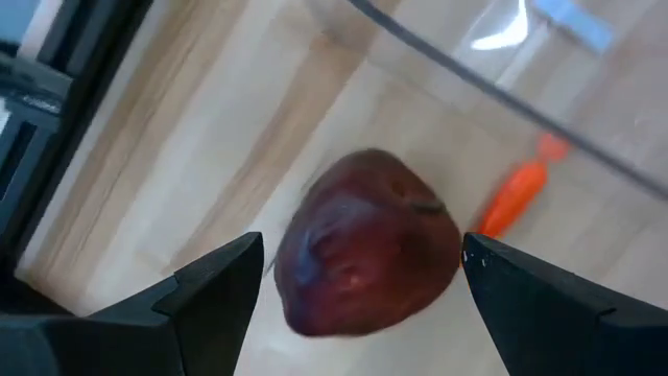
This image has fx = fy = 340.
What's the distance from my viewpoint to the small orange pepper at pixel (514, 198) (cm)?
15.2 cm.

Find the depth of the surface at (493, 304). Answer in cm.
8.9 cm.

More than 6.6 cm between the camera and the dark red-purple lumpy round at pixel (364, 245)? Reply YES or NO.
YES.

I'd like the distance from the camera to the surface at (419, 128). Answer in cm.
15.4 cm.

